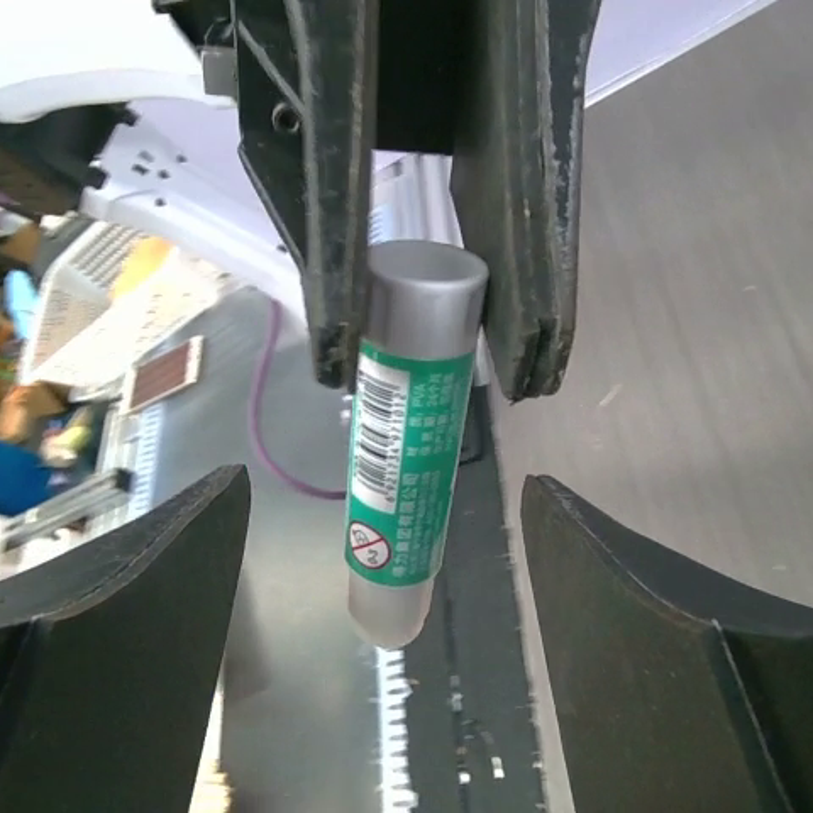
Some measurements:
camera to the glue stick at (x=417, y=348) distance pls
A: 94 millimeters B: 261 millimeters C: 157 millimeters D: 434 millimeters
A
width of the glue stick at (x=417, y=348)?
17 millimeters
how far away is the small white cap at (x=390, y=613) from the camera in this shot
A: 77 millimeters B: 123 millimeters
B
